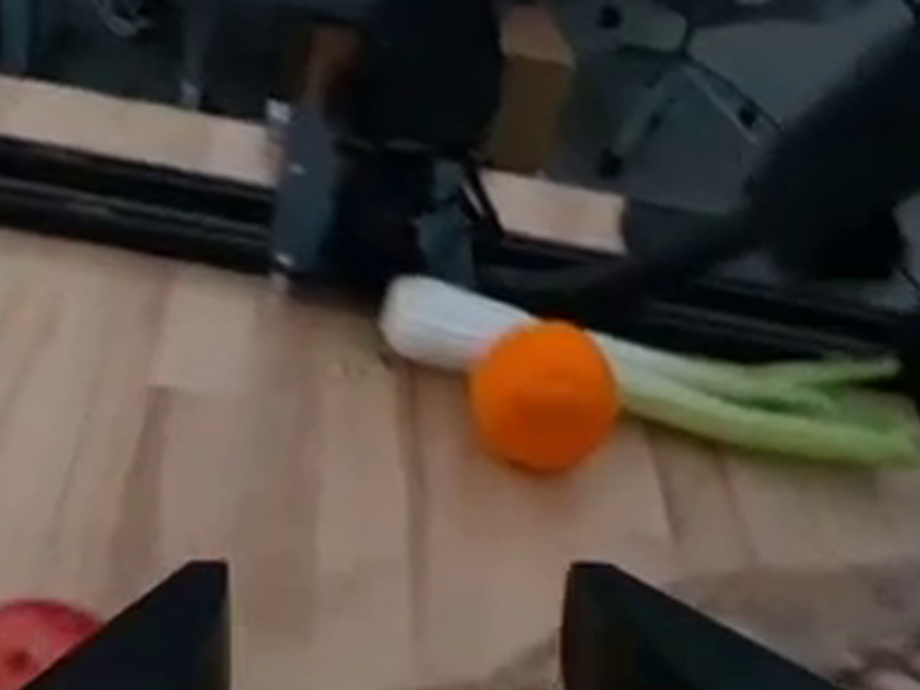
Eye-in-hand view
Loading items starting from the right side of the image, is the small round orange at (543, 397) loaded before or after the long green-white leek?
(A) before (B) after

(B) after

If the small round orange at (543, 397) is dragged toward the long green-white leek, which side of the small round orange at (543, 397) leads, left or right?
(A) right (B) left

(A) right

